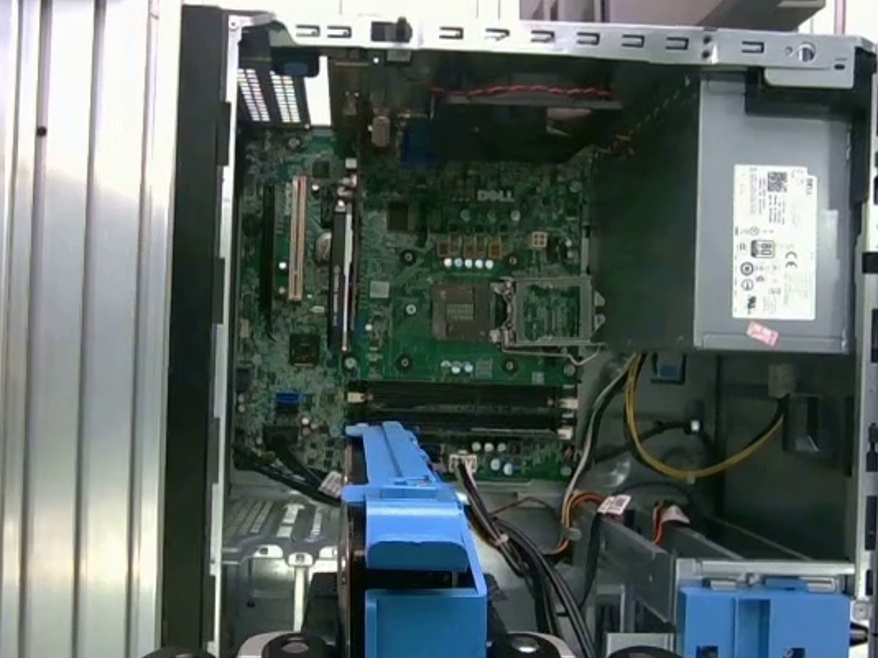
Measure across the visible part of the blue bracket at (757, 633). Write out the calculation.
Physical size ≈ 8.3 cm
Endpoints: (679, 633), (849, 633)
Size in the image = 849 − 679 = 170 px
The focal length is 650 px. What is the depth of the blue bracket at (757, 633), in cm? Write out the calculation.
Distance from the camera = focal length × physical size / size in the image = 650 × 8.3 / 170 = 31.7 cm
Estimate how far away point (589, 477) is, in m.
0.472
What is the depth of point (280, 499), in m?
0.449
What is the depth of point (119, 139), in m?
0.483
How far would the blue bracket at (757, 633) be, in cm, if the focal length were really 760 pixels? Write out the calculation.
Distance from the camera = focal length × physical size / size in the image = 760 × 8.3 / 170 = 37.1 cm
